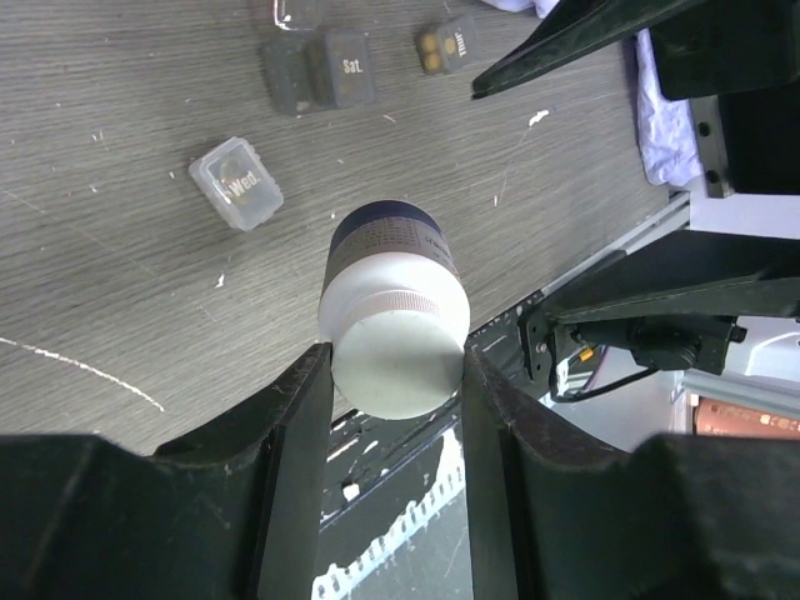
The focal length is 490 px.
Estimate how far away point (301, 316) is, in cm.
29.6
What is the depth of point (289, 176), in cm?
27.7
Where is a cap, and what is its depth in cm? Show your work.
Pixel: (396, 365)
Edges: (334, 354), (463, 354)
Apparent size = 463 - 334 = 129 px
True size ≈ 3.6 cm
Depth = focal length * true size / apparent size = 490 * 3.6 / 129 = 13.7 cm
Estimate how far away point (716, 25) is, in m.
0.16
